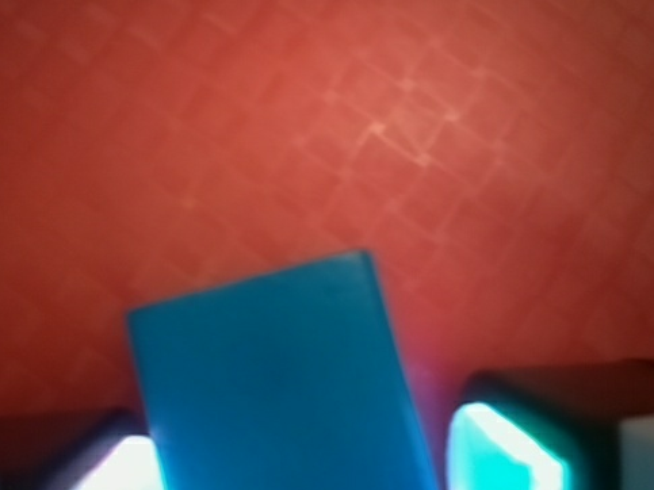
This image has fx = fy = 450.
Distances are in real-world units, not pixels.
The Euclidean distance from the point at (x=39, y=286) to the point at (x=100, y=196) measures 1.7 cm.
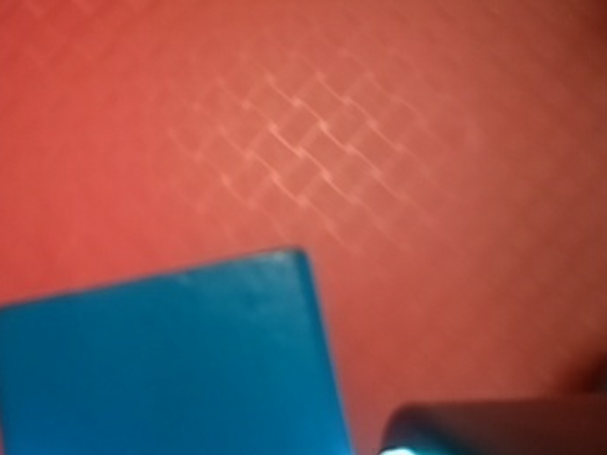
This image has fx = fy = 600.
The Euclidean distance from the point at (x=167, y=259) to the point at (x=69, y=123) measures 4.1 cm.
